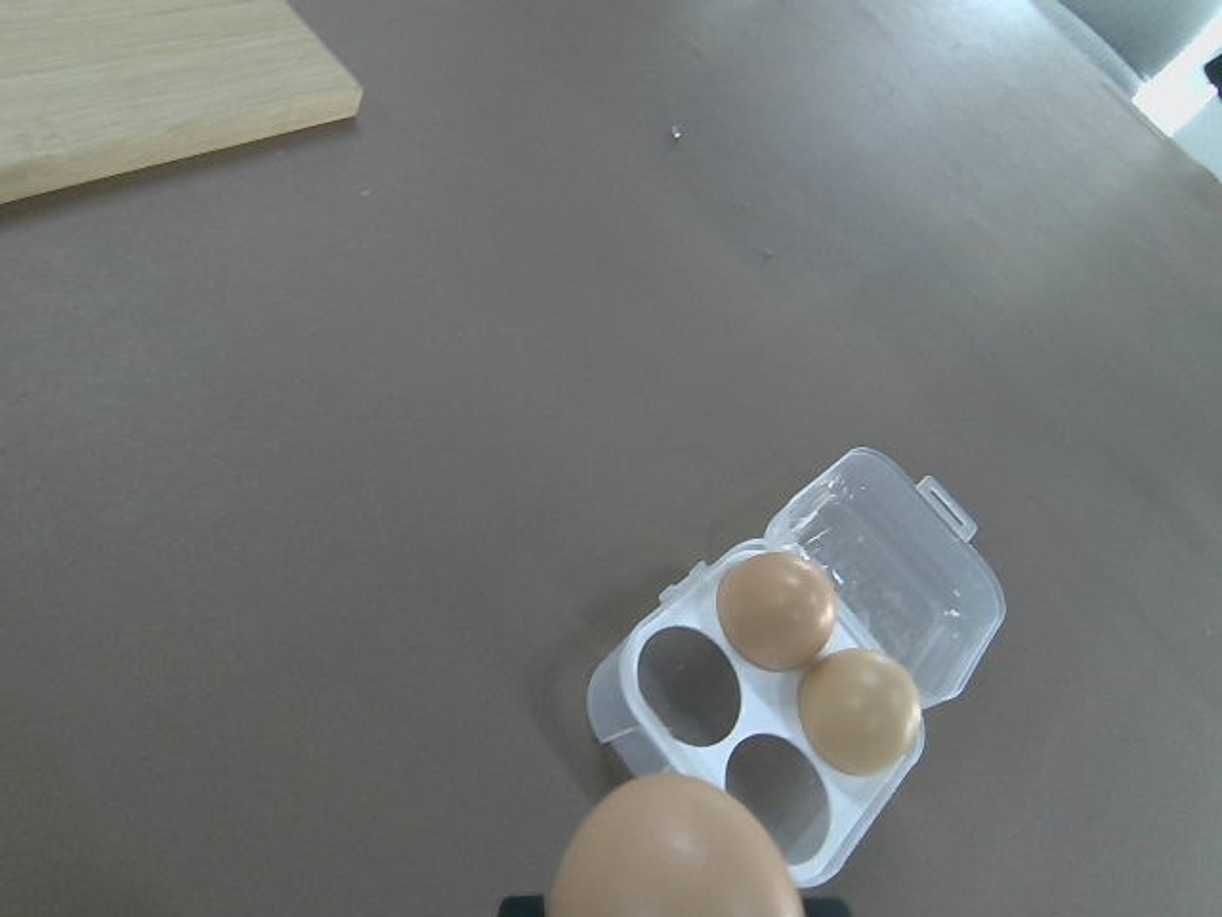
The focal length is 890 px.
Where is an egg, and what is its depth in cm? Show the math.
Position in the image: (669, 849)
Edge pixels: (569, 845), (774, 845)
Span in pixels = 774 - 569 = 205 px
Physical span ~ 3.7 cm
Depth = focal length * physical span / span in pixels = 890 * 3.7 / 205 = 16.1 cm
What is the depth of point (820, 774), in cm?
30.2
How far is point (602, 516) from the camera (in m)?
0.366
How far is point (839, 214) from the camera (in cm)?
59.0
